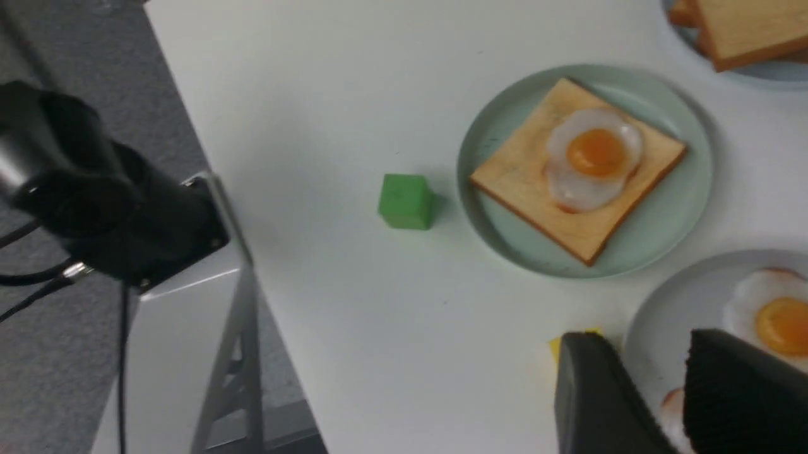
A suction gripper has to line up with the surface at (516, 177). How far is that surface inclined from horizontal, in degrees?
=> 1
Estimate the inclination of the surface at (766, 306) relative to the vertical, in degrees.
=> 81
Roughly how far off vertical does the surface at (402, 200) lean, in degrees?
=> 89
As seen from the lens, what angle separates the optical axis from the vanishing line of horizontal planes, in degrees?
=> 62
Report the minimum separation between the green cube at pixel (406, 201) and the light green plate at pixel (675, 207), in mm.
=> 22
